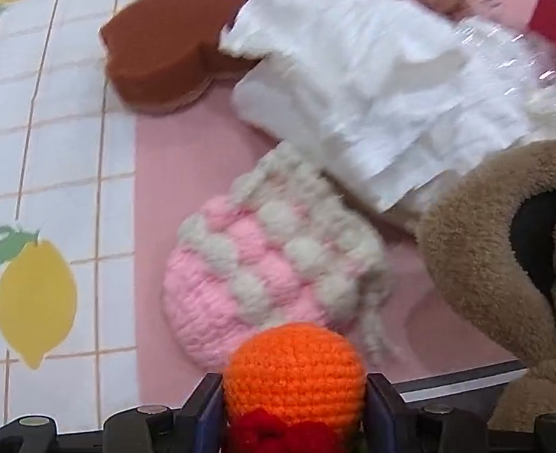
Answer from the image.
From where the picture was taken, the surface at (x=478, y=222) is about 5.5 inches away.
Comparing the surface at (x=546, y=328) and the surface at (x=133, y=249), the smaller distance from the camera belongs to the surface at (x=546, y=328).
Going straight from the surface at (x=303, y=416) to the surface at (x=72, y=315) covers 6.4 inches.
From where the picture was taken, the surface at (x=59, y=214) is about 10.8 inches away.
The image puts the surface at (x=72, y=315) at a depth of 9.8 inches.
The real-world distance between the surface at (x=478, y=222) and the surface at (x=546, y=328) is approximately 1.4 inches.
